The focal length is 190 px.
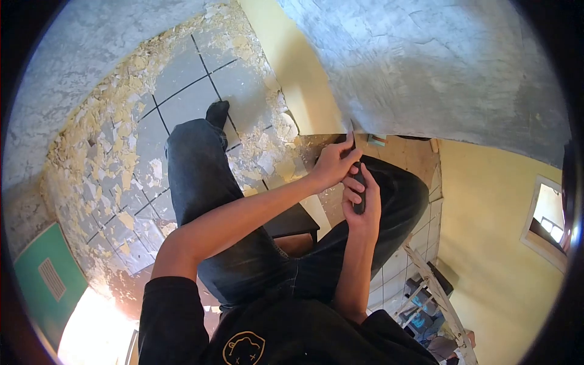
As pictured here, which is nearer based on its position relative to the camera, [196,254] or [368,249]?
[196,254]

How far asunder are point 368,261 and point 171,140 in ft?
1.34

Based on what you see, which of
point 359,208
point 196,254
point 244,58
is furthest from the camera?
point 244,58

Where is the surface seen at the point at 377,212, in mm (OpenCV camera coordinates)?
(156, 45, 304)

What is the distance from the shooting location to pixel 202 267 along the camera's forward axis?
334mm

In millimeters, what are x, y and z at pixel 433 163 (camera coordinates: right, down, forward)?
(1067, -169, 1078)

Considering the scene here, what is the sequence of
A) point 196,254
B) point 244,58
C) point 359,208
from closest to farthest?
point 196,254 < point 359,208 < point 244,58

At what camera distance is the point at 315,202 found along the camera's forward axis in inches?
35.50

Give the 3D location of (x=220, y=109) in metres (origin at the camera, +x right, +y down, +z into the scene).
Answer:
(-0.287, -0.322, 0.697)

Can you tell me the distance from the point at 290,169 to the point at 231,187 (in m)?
0.56

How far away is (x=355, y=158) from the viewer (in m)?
0.34

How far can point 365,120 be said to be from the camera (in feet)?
1.11

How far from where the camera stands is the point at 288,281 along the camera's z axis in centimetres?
40.6

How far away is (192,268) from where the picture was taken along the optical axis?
22.4cm

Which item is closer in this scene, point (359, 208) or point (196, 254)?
point (196, 254)

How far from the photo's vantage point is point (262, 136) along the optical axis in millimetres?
794

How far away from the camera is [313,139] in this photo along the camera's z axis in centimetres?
84.8

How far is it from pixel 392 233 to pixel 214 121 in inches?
29.38

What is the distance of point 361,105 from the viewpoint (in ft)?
1.07

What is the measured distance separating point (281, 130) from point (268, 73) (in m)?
0.27

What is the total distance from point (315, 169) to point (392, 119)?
164 millimetres

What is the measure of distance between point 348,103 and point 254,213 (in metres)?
0.29

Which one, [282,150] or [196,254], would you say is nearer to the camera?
[196,254]
